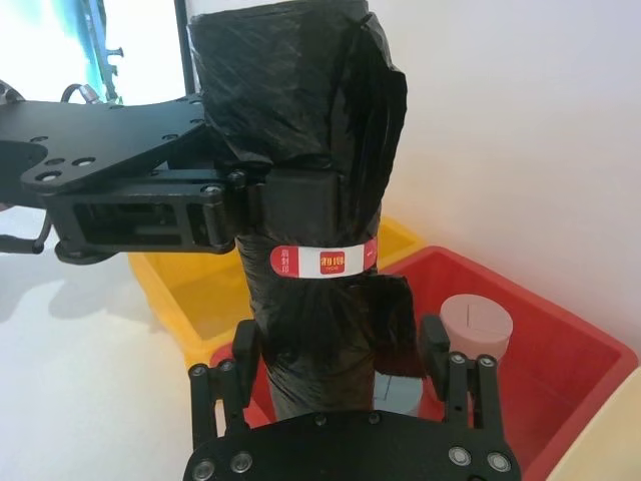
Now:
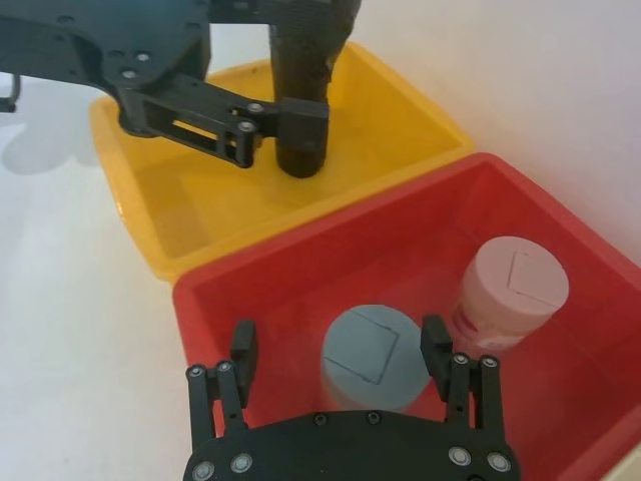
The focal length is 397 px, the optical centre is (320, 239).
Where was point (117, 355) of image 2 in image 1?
[148, 446]
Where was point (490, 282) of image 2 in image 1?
[454, 325]
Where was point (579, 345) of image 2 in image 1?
[545, 386]
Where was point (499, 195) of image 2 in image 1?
[451, 276]
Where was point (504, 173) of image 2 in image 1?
[451, 258]
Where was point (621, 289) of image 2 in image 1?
[556, 325]
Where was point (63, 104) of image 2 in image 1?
hidden
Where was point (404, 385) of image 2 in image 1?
[404, 398]
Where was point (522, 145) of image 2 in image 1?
[461, 240]
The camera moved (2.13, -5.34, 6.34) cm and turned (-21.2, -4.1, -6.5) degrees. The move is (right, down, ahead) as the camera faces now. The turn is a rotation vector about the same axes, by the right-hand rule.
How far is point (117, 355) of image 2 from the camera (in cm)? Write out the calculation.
Match in image 1: (148, 446)
Lens distortion: small
With the camera's turn undone = (148, 446) rotated by (21.2, 4.1, 6.5) degrees = (184, 264)
Disparity in y = 264 − 355 = -91 px
Pixels from centre = 264 − 239 = 25 px
Depth = (focal length × move down − pixels from centre × move ahead) / disparity = (397 × (-5.34) − 25 × 6.34) / (-91) = (-2119.98 − 158.5) / (-91) = -2278.48 / (-91) = 25.0 cm
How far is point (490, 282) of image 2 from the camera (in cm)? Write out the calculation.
Match in image 1: (454, 325)
Lens distortion: small
With the camera's turn undone = (454, 325) rotated by (21.2, 4.1, 6.5) degrees = (482, 193)
Disparity in y = 193 − 282 = -89 px
Pixels from centre = 193 − 239 = -46 px
Depth = (focal length × move down − pixels from centre × move ahead) / disparity = (397 × (-5.34) − (-46) × 6.34) / (-89) = (-2119.98 − (-291.64)) / (-89) = -1828.34 / (-89) = 20.5 cm
